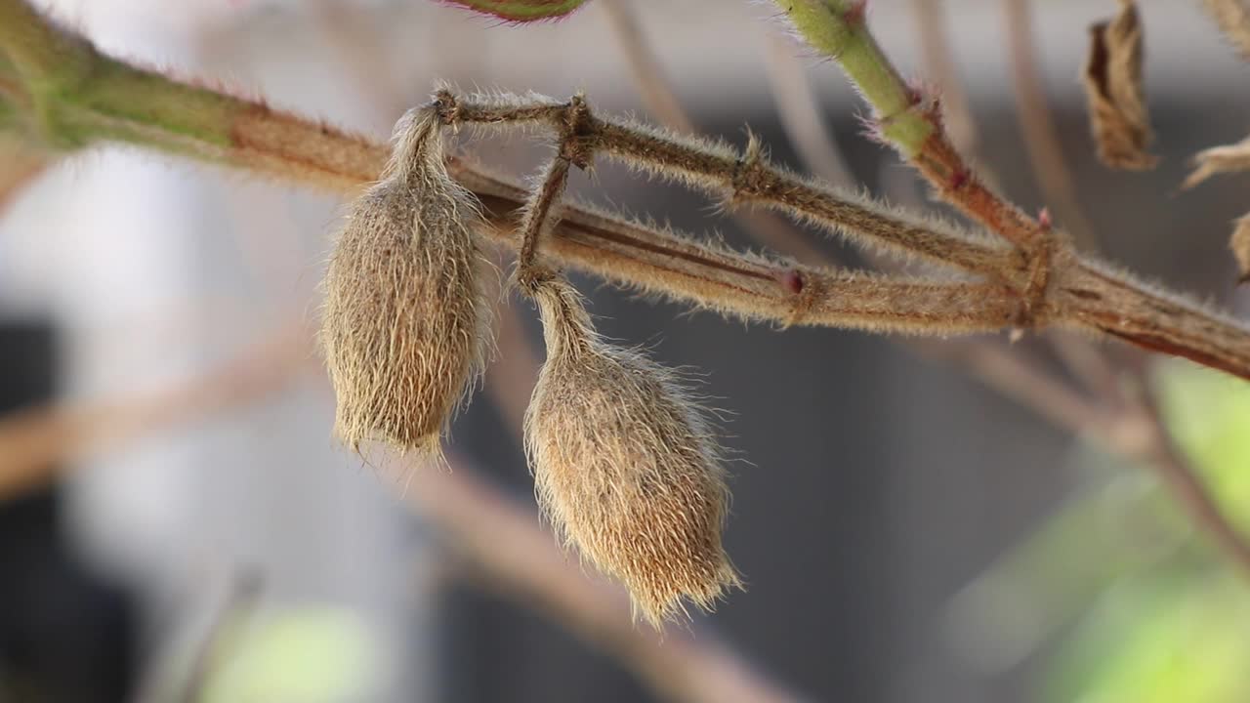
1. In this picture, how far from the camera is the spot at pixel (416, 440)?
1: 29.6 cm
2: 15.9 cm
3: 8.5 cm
3
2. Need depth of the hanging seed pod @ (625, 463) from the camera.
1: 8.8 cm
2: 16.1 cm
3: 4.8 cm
1
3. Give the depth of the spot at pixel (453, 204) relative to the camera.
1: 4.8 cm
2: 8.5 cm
2
